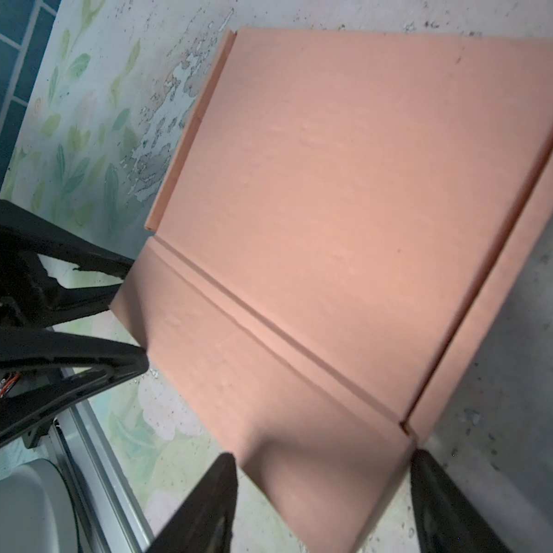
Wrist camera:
| the box located at (376, 160) vert. offset from the gripper's centerline, wrist cam | 0.077 meters up |
| side shift to align with the box located at (376, 160) | 0.020 meters to the right |
| sensor-to-box located at (376, 160) distance | 0.098 meters |
